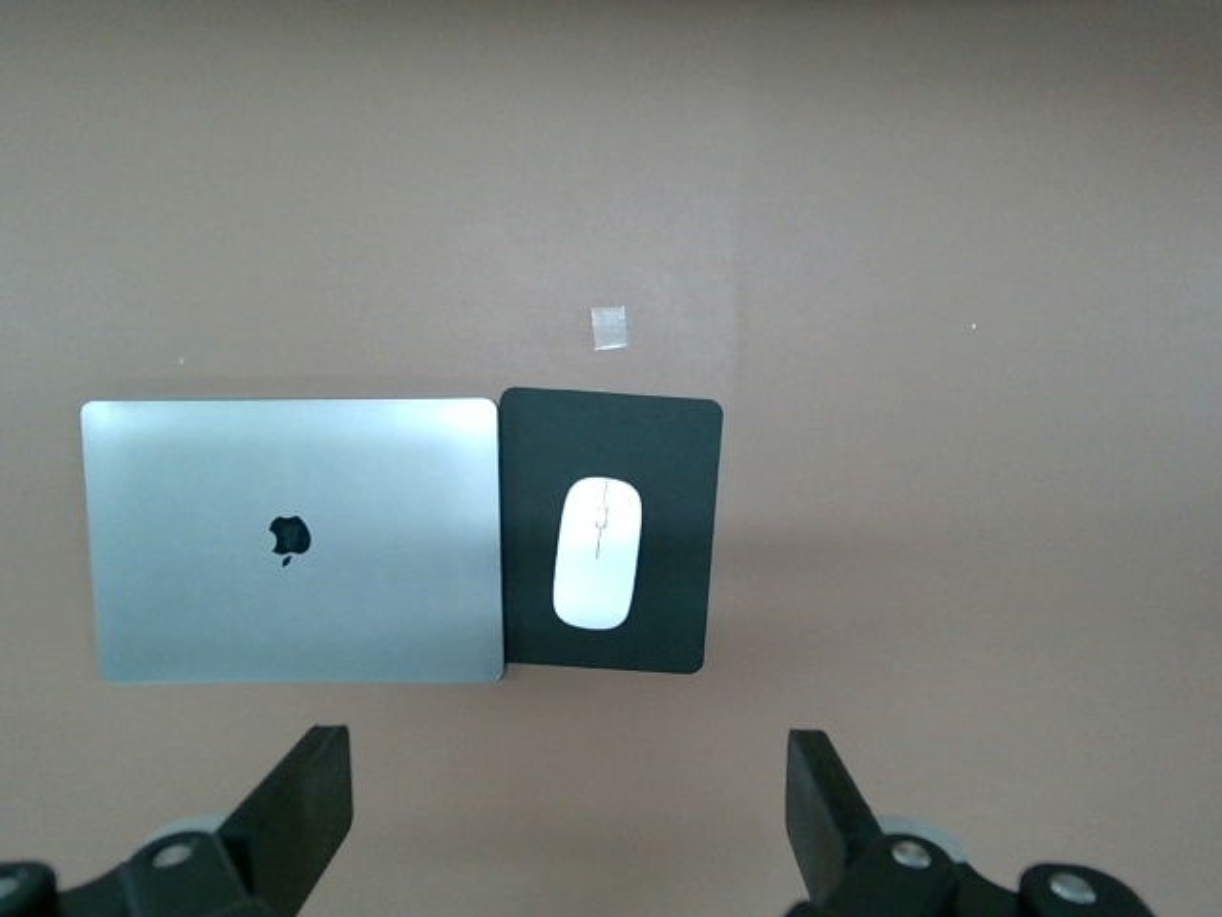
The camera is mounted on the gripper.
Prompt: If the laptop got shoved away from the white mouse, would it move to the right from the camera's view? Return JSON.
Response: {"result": "no"}

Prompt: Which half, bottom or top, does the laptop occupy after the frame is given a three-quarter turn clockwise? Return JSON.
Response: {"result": "bottom"}

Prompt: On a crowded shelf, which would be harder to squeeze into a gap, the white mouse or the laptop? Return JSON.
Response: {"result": "the laptop"}

